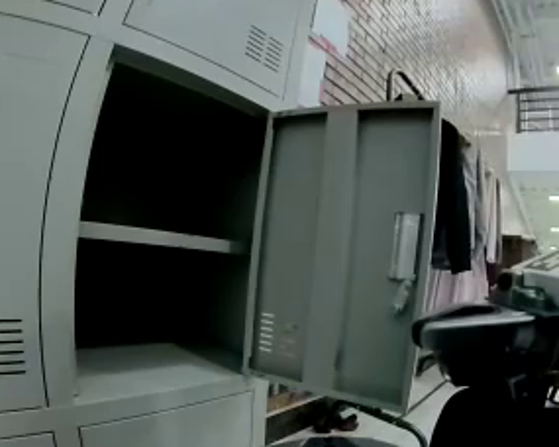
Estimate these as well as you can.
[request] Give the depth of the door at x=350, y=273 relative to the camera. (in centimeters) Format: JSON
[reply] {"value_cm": 40.0}
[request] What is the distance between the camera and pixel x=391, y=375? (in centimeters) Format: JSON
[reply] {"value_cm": 33.9}
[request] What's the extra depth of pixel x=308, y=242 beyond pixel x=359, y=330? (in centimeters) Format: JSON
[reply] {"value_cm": 6.1}
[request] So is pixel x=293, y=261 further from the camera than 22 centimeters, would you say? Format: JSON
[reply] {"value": true}
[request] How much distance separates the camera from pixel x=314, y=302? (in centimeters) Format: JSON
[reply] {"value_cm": 41.5}
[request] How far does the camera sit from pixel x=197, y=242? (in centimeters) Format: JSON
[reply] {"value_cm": 43.3}
